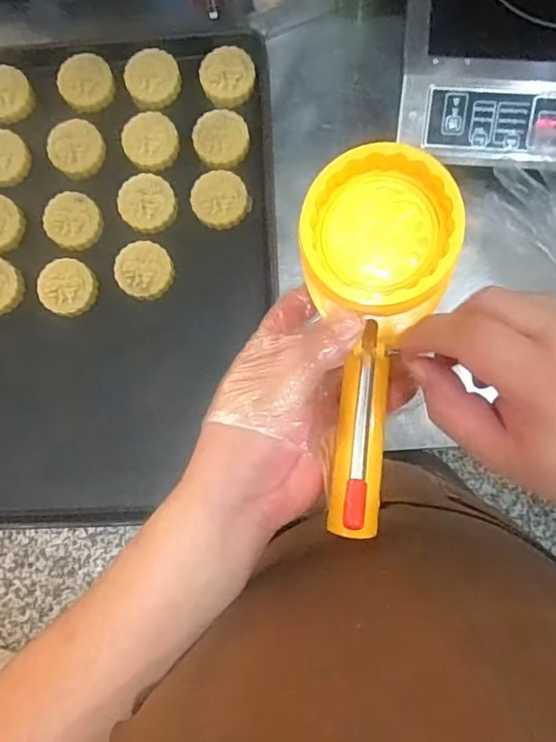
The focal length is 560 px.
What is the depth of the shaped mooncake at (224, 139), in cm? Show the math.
Opposite edges: (221, 109), (221, 169)
Real size ≈ 7.4 cm
Apparent size = 169 - 109 = 60 px
Distance = focal length · real size / apparent size = 560 · 7.4 / 60 = 69.1 cm
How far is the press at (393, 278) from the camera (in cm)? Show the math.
Opposite edges: (438, 162), (327, 530)
Real size ≈ 20.0 cm
Apparent size = √((438 - 327)² + (530 - 162)²) = 384 px
Distance = focal length · real size / apparent size = 560 · 20.0 / 384 = 29.2 cm
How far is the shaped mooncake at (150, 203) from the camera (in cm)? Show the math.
Opposite edges: (116, 203), (177, 203)
Real size ≈ 7.4 cm
Apparent size = 177 - 116 = 61 px
Distance = focal length · real size / apparent size = 560 · 7.4 / 61 = 67.9 cm
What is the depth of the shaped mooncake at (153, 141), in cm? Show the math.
Opposite edges: (150, 111), (150, 172)
Real size ≈ 7.6 cm
Apparent size = 172 - 111 = 61 px
Distance = focal length · real size / apparent size = 560 · 7.6 / 61 = 69.8 cm
